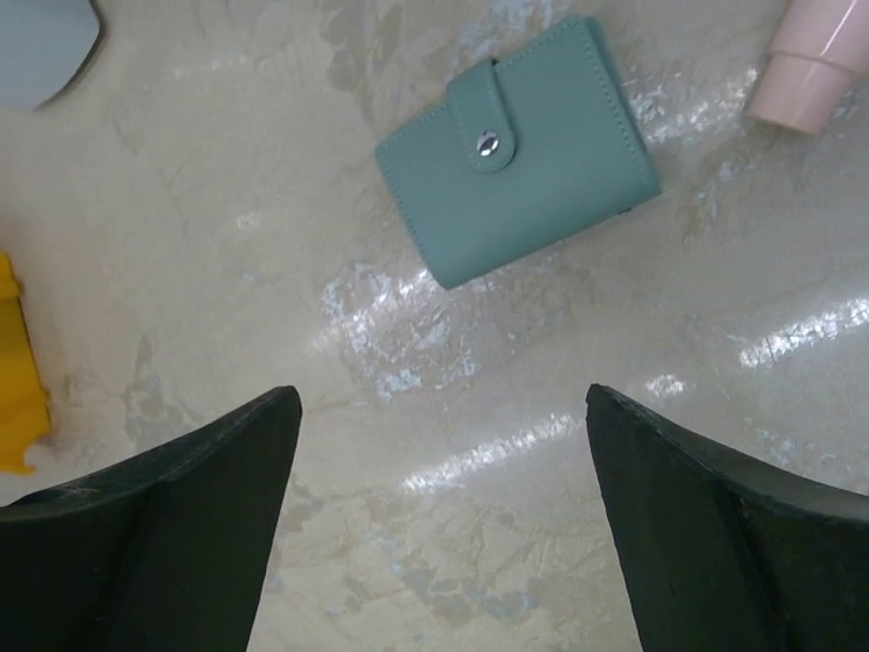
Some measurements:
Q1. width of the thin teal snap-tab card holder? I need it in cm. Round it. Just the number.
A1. 10

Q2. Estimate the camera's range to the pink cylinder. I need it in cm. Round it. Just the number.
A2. 17

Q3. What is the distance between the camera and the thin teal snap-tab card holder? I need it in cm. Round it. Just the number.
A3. 22

